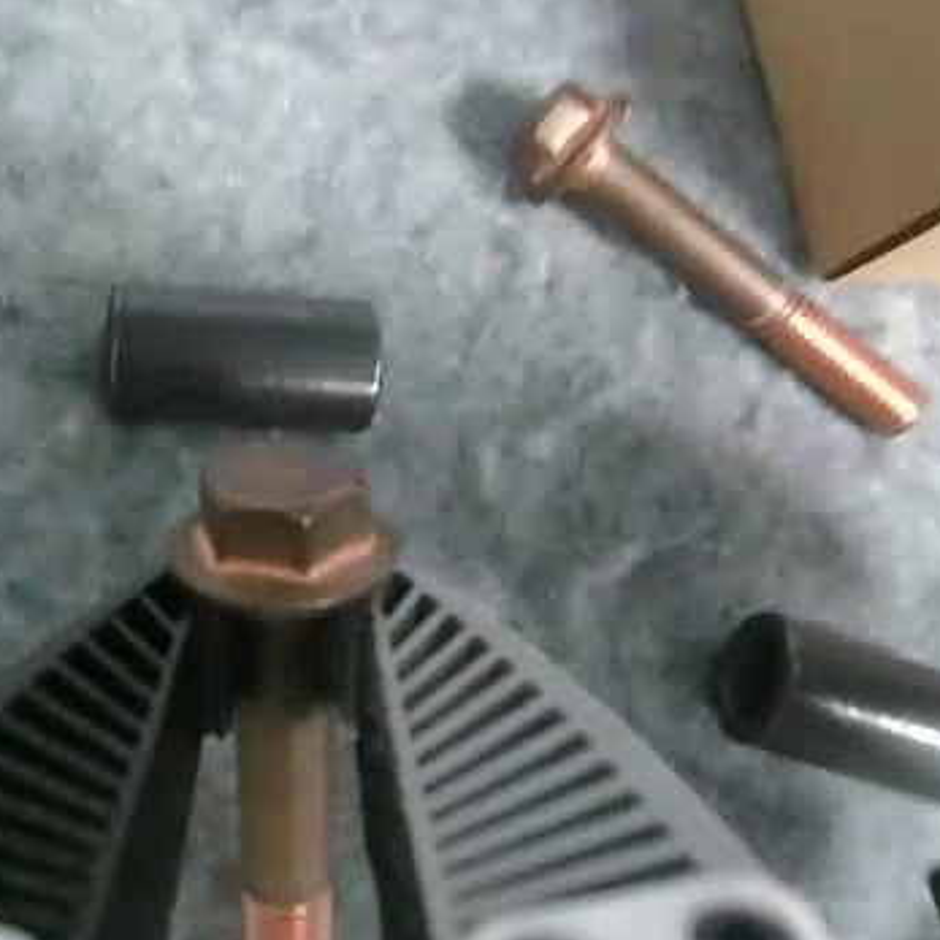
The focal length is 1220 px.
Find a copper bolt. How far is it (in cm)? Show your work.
Pixel: (572, 153)
Edges: (535, 119), (912, 379)
Apparent size = √((912 - 535)² + (379 - 119)²) = 458 px
Real size ≈ 7.1 cm
Depth = focal length × real size / apparent size = 1220 × 7.1 / 458 = 18.9 cm
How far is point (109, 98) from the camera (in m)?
0.176
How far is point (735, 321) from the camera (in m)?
0.186
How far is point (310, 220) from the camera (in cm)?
17.7
